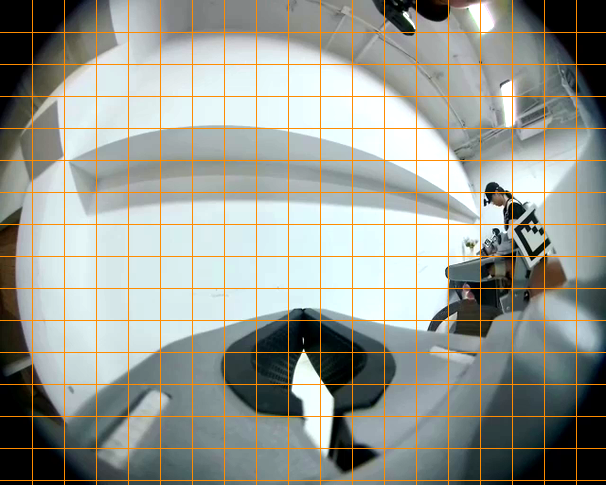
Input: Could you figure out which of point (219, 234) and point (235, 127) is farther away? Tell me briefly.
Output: Of point (219, 234) and point (235, 127), the one farther from the camera is point (219, 234).
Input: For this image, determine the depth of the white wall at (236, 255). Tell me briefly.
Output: The white wall at (236, 255) sits 16.1 inches from the camera.
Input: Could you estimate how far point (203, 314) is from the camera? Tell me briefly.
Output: Point (203, 314) has a depth from the camera of 13.4 inches.
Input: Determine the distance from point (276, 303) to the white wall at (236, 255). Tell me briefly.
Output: Point (276, 303) and the white wall at (236, 255) are 7.5 inches apart.
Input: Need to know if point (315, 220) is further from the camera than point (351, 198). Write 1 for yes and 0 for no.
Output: 0
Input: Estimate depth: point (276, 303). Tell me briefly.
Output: Point (276, 303) is at a depth of 16.7 inches.
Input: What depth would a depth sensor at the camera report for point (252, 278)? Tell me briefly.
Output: The depth of point (252, 278) is 16.2 inches.
